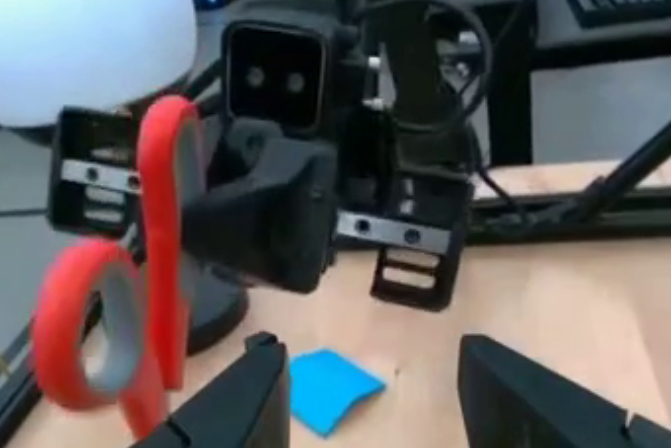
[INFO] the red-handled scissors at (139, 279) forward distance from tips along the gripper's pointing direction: 51 mm
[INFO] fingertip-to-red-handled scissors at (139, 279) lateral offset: 54 mm to the left
